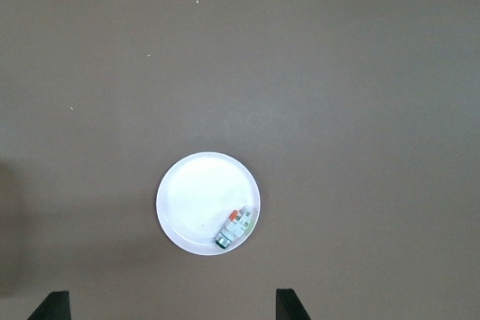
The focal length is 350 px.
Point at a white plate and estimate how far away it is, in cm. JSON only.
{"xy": [207, 186], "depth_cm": 63.1}
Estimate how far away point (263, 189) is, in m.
0.637
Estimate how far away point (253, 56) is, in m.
0.626
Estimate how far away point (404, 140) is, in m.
0.638
